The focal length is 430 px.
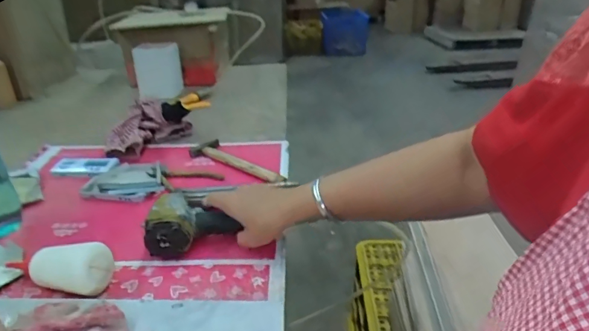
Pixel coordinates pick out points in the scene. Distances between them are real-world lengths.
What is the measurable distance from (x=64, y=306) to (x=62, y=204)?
1.007 ft

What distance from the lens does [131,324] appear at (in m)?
0.453

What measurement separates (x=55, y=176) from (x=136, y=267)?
35.7 centimetres

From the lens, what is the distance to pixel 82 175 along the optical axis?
801 mm

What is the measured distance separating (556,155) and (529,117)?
1.48 inches

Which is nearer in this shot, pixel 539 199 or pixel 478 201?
pixel 539 199

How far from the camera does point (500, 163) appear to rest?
343 mm

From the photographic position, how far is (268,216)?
0.522 m

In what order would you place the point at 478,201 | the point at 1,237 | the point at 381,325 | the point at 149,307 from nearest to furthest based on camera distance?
the point at 478,201, the point at 149,307, the point at 1,237, the point at 381,325

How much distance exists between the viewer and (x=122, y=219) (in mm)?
670

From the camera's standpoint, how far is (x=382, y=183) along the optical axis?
47.2 centimetres

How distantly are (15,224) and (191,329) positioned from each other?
1.434 feet

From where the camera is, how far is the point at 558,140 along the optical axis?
27.3 cm

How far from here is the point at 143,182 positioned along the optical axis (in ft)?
2.571

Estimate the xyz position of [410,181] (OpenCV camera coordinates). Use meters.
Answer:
(0.119, 0.016, 0.455)

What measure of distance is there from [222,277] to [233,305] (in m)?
0.065

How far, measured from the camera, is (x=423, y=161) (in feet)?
1.483

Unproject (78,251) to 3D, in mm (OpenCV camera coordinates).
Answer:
(-269, 107, 509)

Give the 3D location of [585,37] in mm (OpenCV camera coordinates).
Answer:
(165, -73, 263)

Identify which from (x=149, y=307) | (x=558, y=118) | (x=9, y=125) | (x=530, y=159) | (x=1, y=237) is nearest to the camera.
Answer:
(x=558, y=118)

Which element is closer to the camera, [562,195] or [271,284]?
[562,195]

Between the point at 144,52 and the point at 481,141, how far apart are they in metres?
1.091
